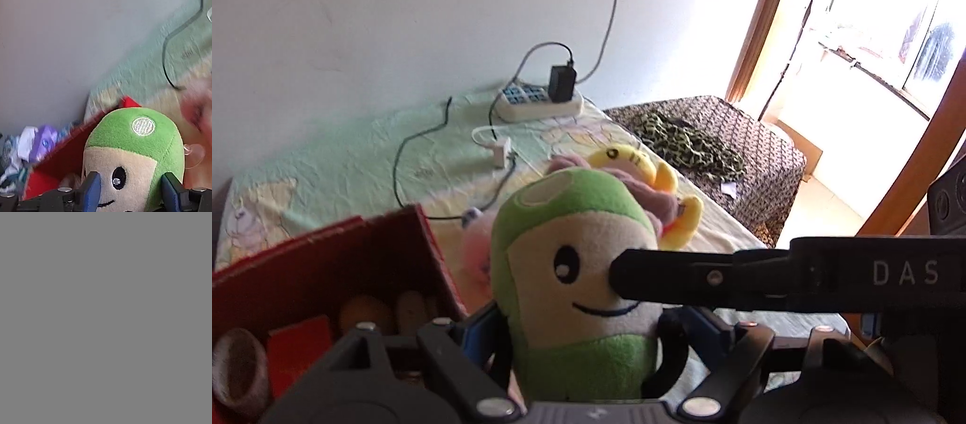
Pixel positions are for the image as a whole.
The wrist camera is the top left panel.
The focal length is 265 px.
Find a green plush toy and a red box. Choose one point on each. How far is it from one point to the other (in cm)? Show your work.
Green plush toy: at (133, 145), depth ≈ 14.8 cm
Red box: at (59, 160), depth ≈ 49.8 cm
Difference in the image plane ≈ 15.9 cm
Depth difference = 49.8 - 14.8 = 35.0 cm
Distance = √(difference in the image plane² + depth difference²) = √(15.9² + 35.0²) = 38.4 cm
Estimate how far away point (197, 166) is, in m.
0.382
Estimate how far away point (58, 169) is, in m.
0.523
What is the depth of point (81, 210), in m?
0.095
